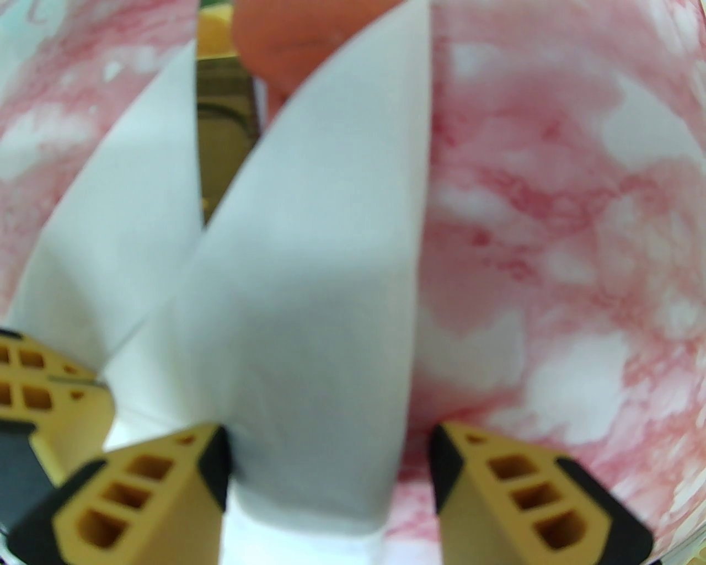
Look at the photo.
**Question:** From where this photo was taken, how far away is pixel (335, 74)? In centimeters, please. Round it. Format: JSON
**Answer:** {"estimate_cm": 7}

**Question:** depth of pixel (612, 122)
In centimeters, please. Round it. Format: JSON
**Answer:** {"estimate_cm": 7}

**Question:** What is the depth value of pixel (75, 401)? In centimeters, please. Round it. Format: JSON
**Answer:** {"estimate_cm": 8}

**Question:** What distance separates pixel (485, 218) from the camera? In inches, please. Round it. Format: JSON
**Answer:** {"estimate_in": 3}

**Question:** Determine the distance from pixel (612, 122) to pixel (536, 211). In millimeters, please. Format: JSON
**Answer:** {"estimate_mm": 40}

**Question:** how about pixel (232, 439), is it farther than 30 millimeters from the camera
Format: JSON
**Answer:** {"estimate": true}

